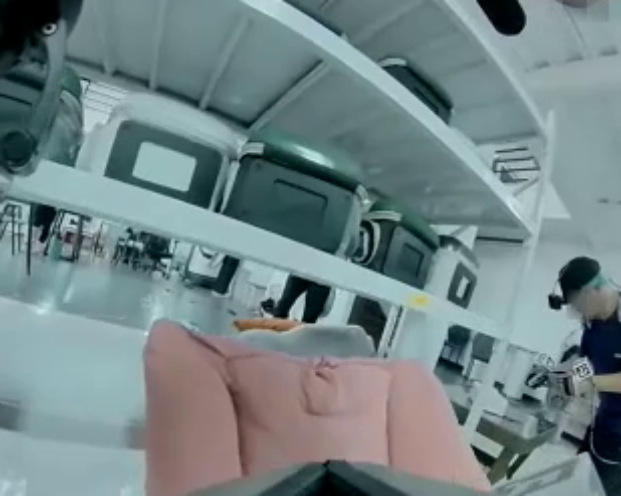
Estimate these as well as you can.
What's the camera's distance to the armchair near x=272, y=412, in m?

0.378

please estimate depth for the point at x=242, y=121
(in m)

1.041

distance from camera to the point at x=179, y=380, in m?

0.294

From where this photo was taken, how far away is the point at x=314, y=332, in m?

1.251

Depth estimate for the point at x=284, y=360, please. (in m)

0.453

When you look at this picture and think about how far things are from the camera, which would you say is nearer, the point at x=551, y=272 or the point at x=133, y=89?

point at x=133, y=89

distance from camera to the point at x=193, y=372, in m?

0.322

